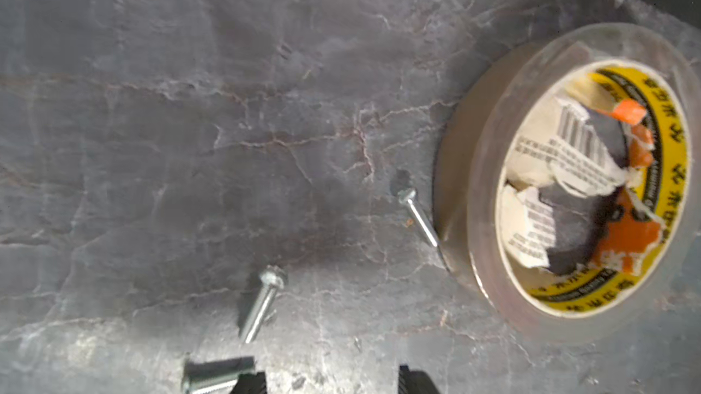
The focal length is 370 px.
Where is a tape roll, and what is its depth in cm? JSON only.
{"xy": [574, 307], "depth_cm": 12.9}
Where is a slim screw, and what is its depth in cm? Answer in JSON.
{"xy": [273, 277], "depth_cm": 11.3}
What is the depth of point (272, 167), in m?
0.11
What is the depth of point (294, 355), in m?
0.12
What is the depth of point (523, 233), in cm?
12.5
